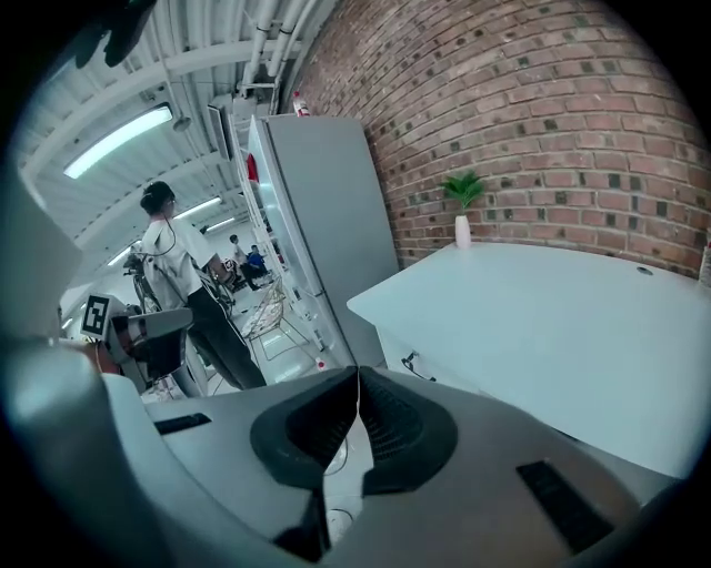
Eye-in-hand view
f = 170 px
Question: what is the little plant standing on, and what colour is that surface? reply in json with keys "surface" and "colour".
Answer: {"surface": "table", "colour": "white"}

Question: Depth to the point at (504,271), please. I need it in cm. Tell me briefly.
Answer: Its depth is about 35.9 centimeters.

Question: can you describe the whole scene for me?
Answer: it's an indoor space seen through a fisheye lens, with a dark gripper in front and a white table with a small green plant beside a brick wall. a tall grey fridge-like cabinet stands next to the table. on the left a person in a white top and dark trousers is standing, with more people further back under bright ceiling lights.

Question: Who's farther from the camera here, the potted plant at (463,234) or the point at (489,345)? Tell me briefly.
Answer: The more distant is the potted plant at (463,234).

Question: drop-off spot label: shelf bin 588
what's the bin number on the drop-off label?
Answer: bin 588

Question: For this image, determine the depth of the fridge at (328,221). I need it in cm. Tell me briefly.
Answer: About 71.0 centimeters.

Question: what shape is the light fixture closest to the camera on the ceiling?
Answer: it's a long, narrow rectangle.

